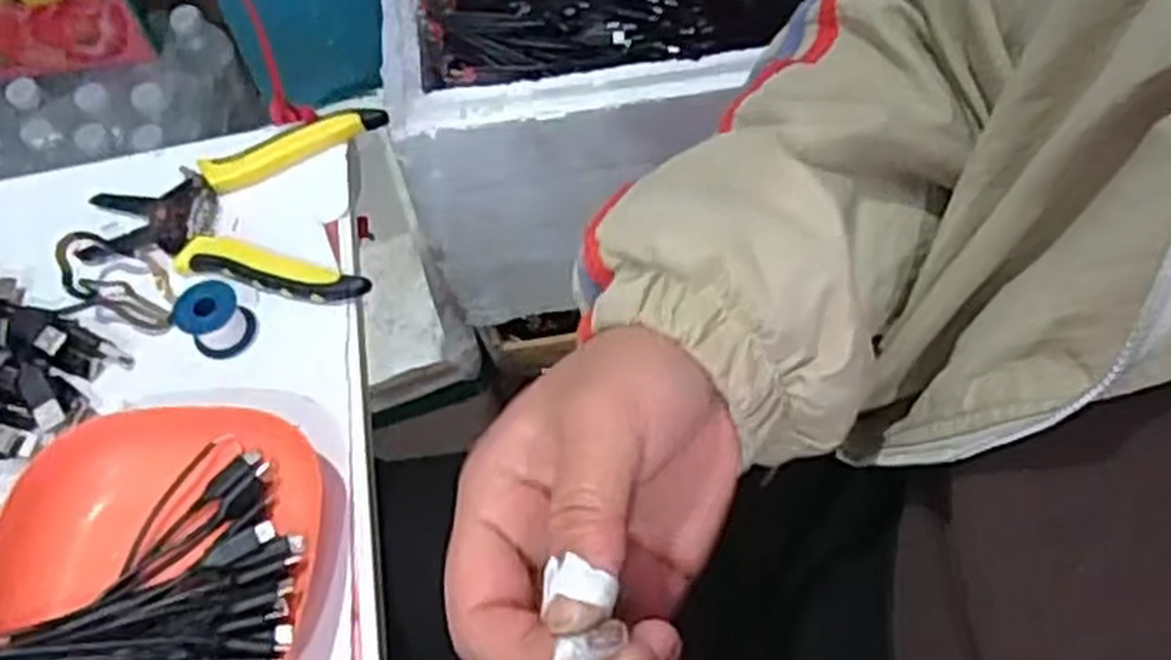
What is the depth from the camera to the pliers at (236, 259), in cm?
51.5
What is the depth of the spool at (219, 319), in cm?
47.6
